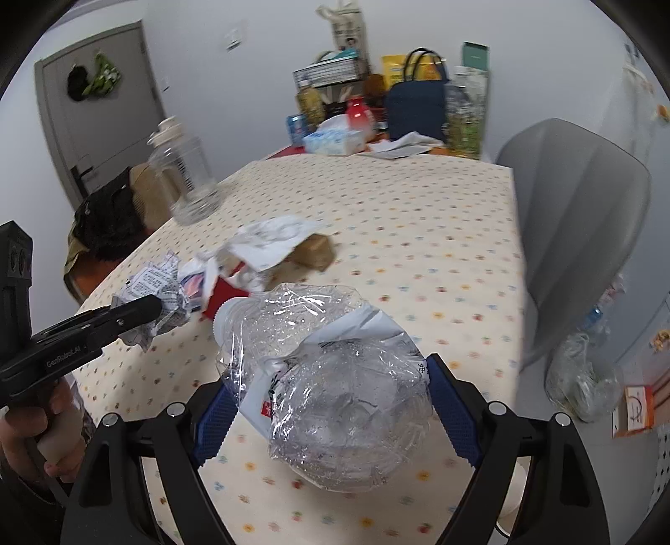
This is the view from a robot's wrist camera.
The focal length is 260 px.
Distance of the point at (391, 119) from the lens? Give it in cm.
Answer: Approximately 57.9 cm.
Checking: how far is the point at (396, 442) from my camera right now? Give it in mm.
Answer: Looks like 96 mm.
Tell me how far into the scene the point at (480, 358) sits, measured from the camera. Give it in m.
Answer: Around 0.177 m.
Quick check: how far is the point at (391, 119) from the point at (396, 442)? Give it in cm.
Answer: Best guess: 72.3 cm.
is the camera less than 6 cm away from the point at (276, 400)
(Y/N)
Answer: N
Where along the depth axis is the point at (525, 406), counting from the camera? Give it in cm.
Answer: Roughly 69.5 cm.
